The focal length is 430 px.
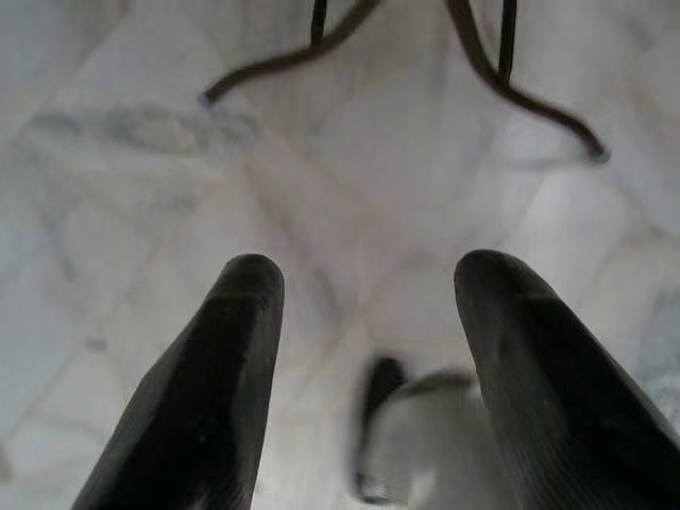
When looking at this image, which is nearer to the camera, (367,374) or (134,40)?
(367,374)

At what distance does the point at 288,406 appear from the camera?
0.634 m

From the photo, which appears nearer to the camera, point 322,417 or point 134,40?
point 322,417

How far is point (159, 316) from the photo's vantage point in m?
0.659

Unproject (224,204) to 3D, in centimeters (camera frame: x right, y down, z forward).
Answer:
(-18.3, -7.6, 67.5)

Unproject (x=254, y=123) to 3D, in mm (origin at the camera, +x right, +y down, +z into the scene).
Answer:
(-141, -208, 695)

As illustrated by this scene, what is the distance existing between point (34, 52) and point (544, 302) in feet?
3.417

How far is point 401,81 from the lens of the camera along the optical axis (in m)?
0.722

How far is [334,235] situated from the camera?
664 millimetres

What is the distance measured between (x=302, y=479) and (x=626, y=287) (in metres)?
0.555

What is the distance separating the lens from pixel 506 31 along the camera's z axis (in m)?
0.601

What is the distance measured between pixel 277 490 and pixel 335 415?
13.3cm

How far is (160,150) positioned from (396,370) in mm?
507

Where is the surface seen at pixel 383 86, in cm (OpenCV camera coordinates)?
(6.7, -27.6, 71.5)

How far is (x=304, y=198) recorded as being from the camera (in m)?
0.673

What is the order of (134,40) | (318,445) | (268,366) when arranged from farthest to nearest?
1. (134,40)
2. (318,445)
3. (268,366)

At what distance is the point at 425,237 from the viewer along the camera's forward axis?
66.1 centimetres

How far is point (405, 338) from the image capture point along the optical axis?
64.2 centimetres

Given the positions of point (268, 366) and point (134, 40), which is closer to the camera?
point (268, 366)

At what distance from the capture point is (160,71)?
751 mm

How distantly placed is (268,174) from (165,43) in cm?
33.3

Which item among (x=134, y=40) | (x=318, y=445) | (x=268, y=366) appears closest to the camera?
(x=268, y=366)

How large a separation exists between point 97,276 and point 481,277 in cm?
71.0
